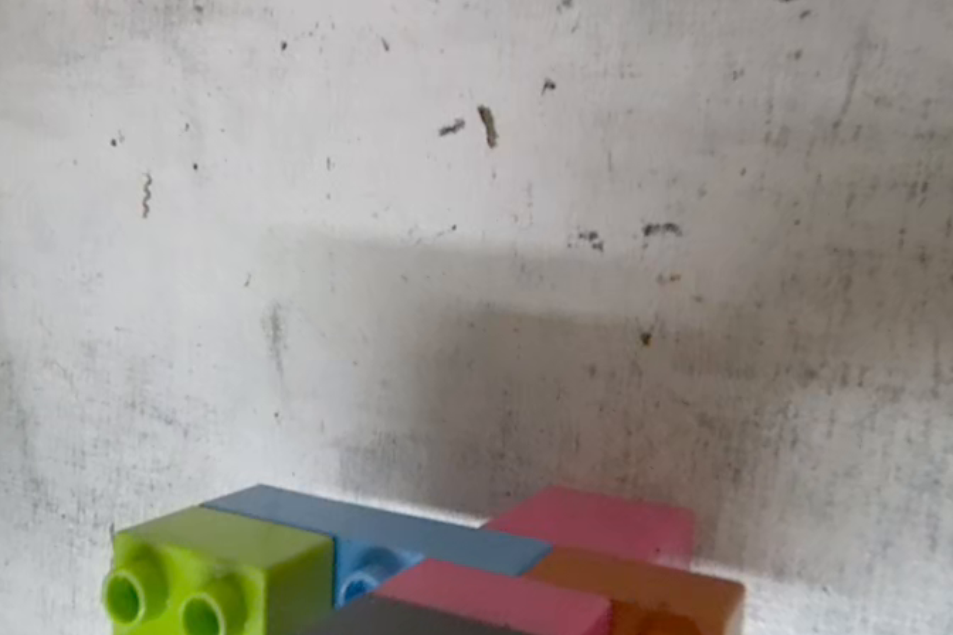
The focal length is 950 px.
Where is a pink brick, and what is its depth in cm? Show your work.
Location: (628, 520)
Endpoints: (513, 506), (695, 540)
Span in pixels = √((695 - 513)² + (540 - 506)²) = 185 px
Real span ≈ 3.6 cm
Depth = focal length × real span / span in pixels = 950 × 3.6 / 185 = 18.5 cm
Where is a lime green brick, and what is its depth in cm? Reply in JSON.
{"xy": [213, 586], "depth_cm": 16.4}
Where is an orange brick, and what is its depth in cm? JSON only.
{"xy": [675, 610], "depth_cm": 15.0}
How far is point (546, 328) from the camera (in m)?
0.203
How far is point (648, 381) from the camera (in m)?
0.194
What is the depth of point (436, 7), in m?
0.209
